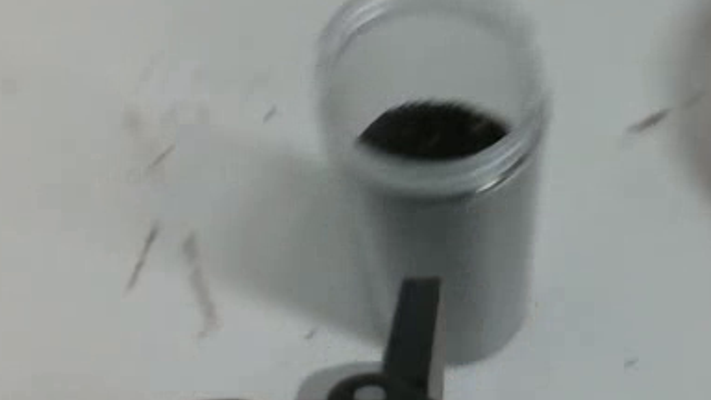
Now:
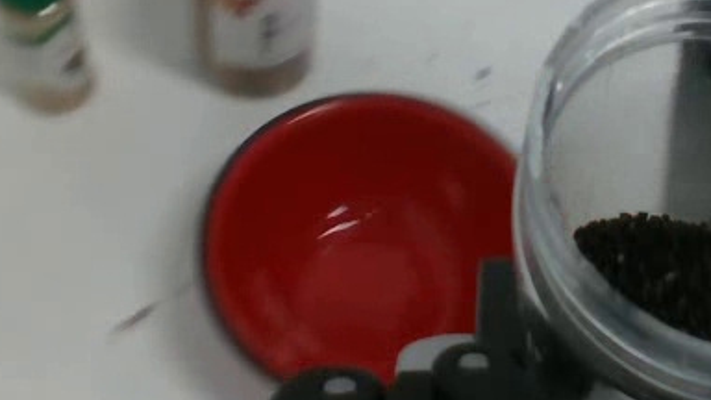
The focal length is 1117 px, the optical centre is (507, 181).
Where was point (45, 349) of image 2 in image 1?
[561, 143]
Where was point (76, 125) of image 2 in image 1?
out of view
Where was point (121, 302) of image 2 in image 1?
[632, 107]
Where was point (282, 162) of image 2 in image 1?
out of view
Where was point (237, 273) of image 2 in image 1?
out of view
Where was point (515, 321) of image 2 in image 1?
out of view
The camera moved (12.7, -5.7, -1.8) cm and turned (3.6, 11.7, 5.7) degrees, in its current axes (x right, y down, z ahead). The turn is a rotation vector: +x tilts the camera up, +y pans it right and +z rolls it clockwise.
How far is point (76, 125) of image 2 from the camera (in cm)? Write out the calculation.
In image 1: out of view, so can't triangulate
Depth by eye ≈ 55.4 cm
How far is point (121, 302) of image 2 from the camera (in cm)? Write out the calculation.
In image 1: (632, 107)
Lens distortion: small
Without the rotation = (632, 107) rotated by (-3.6, -11.7, -5.7) degrees = (399, 177)
Shift in x = 399 − 121 = 278 px
Pixels from centre = 399 − 507 = -108 px
Depth = (focal length × move right − pixels from centre × move ahead) / shift = (1117 × 12.7 − (-108) × (-1.8)) / 278 = (14185.9 − 194.4) / 278 = 13991.5 / 278 = 50.3 cm
